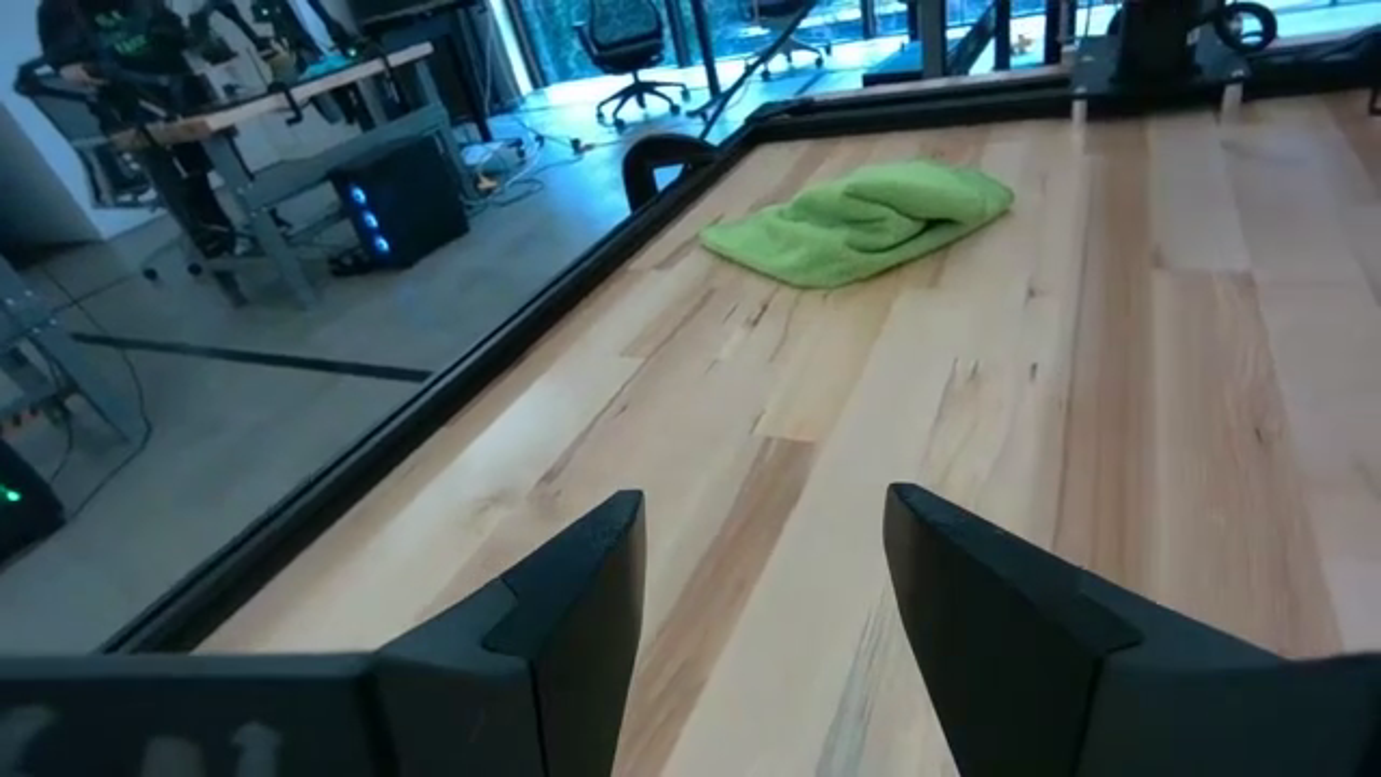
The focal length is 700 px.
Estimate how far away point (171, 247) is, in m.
4.310
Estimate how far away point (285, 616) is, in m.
0.309
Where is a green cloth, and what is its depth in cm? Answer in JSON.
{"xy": [866, 223], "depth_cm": 43.9}
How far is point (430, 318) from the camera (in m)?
2.755
